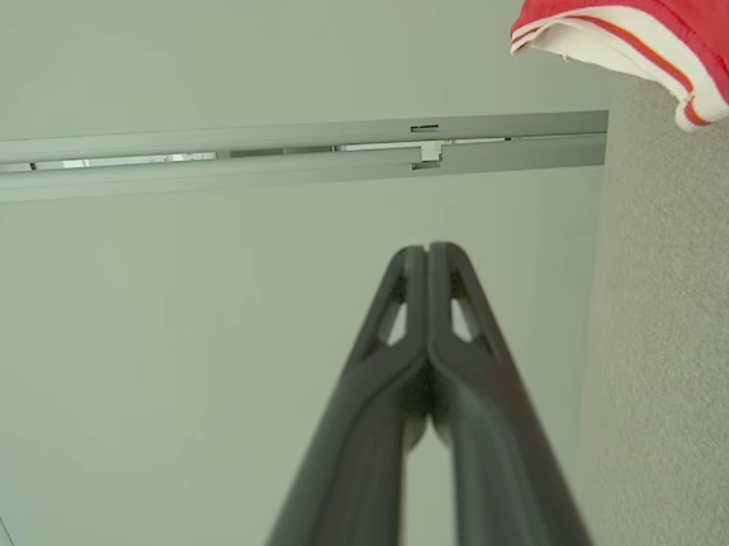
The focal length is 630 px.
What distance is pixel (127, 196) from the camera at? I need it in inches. approximately 23.4 inches
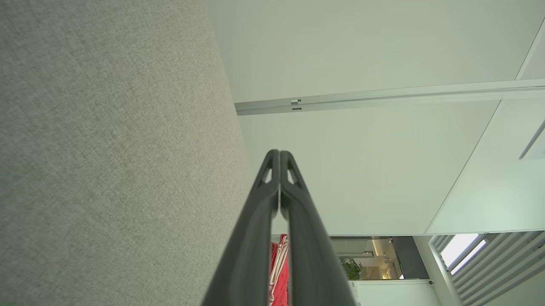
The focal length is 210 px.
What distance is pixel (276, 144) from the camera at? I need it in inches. approximately 34.7 inches
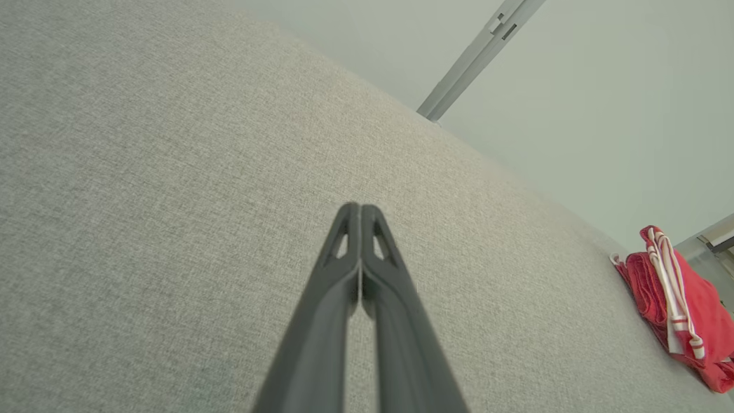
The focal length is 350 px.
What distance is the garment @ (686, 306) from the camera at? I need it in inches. approximately 16.0 inches
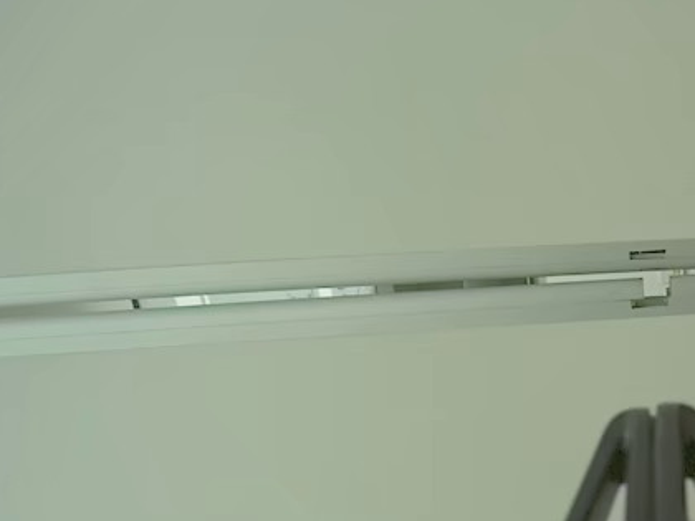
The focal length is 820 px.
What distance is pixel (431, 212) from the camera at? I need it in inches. approximately 22.6 inches
